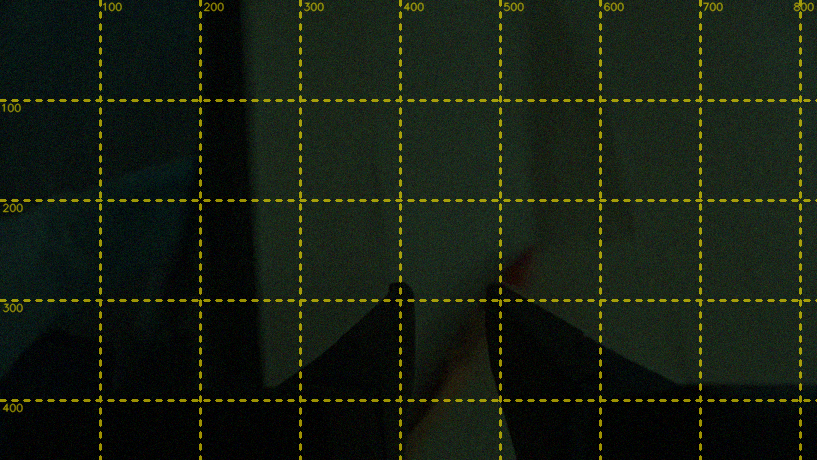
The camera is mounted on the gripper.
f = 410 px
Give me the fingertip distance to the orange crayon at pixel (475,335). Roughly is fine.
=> 3cm
